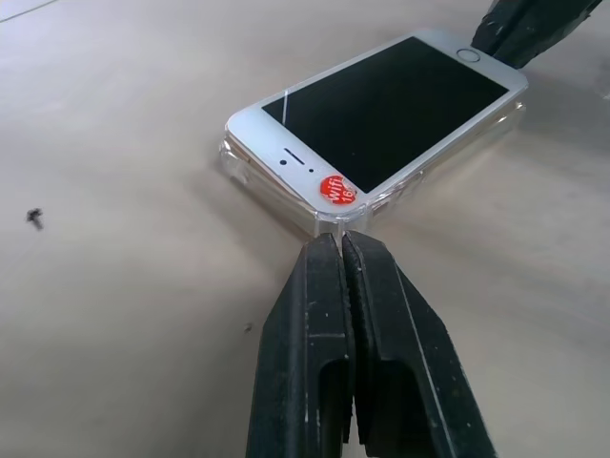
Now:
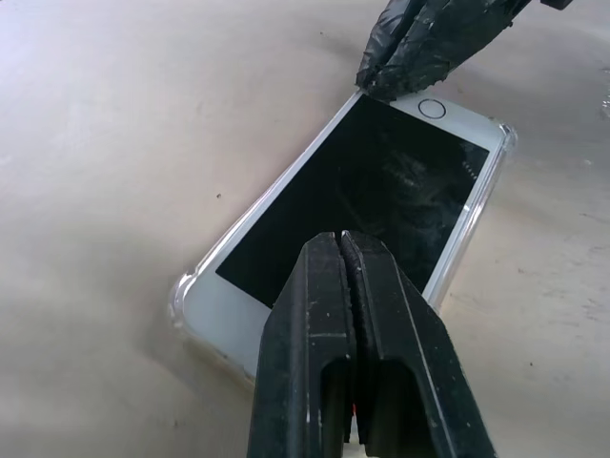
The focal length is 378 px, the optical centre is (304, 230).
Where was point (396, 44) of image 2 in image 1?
moved
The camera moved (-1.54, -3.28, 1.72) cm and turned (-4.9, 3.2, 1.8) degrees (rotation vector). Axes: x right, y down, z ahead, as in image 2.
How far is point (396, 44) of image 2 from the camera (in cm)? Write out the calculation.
Match in image 1: it moved, so can't triangulate
Estimated depth ≈ 13.2 cm
